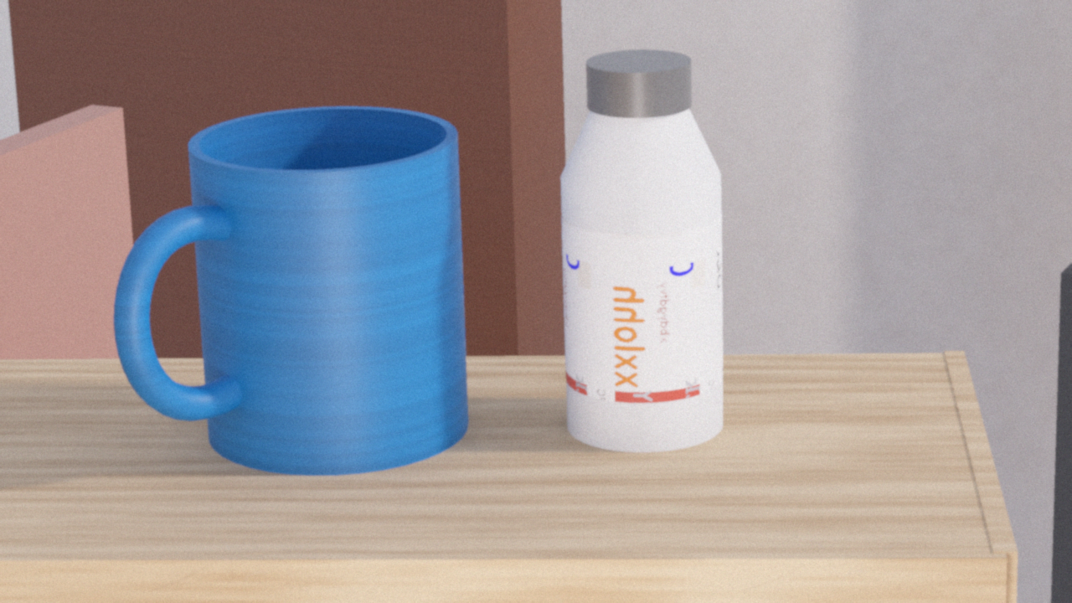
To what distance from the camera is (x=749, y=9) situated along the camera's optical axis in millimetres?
3502

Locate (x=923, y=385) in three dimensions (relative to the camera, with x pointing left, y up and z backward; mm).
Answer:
(-118, -26, -839)

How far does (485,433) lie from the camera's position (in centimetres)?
81.0

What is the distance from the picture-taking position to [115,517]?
755 millimetres

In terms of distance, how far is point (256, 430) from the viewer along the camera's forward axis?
783 millimetres

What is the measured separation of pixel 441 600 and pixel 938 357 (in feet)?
0.706

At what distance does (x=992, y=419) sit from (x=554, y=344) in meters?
0.910

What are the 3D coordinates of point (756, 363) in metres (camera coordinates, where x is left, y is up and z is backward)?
(-0.069, -0.019, -0.864)

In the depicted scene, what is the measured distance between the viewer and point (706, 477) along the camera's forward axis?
2.530ft

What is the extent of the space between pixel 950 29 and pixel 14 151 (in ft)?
7.256

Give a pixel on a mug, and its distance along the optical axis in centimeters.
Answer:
(315, 291), 76.4 centimeters

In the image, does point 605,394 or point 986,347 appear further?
point 986,347

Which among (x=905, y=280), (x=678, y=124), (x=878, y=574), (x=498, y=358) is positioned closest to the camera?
(x=878, y=574)

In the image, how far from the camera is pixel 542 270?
284.7 centimetres

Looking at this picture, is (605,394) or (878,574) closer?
(878,574)

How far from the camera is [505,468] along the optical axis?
0.782 meters

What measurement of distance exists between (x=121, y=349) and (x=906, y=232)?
9.350 ft

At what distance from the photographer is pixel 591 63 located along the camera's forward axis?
779 millimetres
